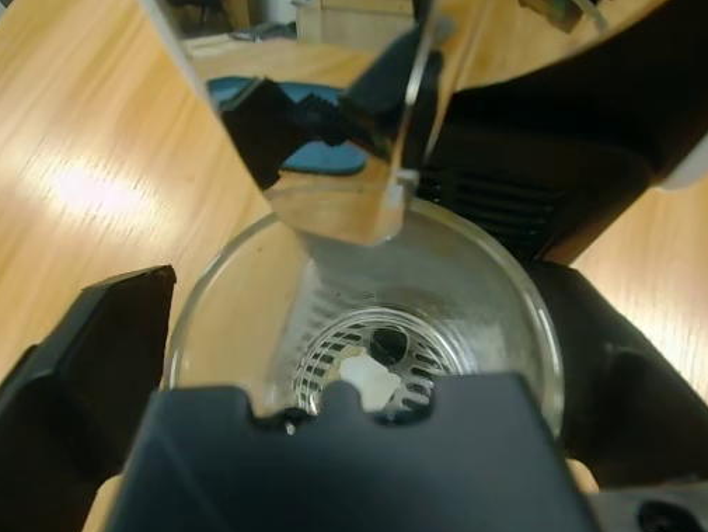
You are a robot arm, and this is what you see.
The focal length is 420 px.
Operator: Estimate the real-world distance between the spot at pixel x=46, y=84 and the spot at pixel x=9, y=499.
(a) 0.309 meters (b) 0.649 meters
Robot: (a) 0.309 meters
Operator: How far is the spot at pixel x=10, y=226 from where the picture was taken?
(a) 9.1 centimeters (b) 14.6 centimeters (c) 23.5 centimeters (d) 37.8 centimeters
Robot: (c) 23.5 centimeters
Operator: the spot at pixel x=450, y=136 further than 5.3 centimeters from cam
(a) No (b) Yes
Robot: (b) Yes
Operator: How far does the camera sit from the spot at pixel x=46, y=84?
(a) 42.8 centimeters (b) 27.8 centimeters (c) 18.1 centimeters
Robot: (b) 27.8 centimeters
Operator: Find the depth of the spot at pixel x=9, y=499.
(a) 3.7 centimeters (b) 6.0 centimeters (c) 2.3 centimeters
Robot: (b) 6.0 centimeters
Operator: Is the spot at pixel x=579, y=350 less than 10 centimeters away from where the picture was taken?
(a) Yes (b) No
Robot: (a) Yes
